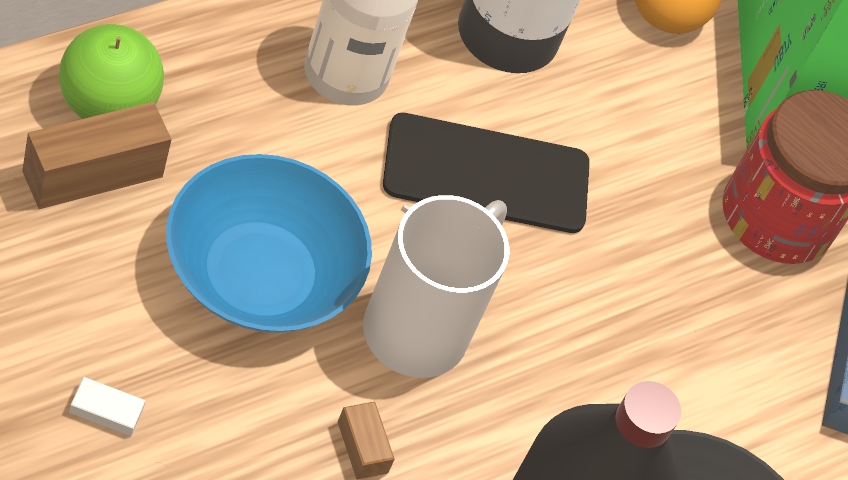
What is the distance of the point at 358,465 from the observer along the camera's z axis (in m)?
1.495

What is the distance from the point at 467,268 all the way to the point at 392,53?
0.556 ft

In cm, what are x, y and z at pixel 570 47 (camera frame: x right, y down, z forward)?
(10.6, -13.9, 173.2)

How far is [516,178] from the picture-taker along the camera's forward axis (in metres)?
1.648

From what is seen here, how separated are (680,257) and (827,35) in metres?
0.185

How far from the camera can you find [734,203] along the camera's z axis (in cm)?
165.7

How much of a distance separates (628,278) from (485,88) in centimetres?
17.5

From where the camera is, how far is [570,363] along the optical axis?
1.587 m

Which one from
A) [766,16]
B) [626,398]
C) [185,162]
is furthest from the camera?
[766,16]

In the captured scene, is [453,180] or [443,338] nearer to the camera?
[443,338]

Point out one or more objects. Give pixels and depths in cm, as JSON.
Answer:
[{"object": "mug", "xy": [426, 310], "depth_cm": 148.7}, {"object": "jar", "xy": [793, 180], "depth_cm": 159.9}]

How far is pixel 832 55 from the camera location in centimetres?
160.6

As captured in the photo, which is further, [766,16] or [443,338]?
[766,16]

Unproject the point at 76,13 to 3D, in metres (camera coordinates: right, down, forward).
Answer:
(-0.361, -0.235, 2.487)

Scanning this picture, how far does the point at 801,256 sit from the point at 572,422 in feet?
1.462

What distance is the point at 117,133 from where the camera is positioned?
5.086ft

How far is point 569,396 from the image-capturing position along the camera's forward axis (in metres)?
1.573

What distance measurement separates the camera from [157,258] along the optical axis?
1.559m
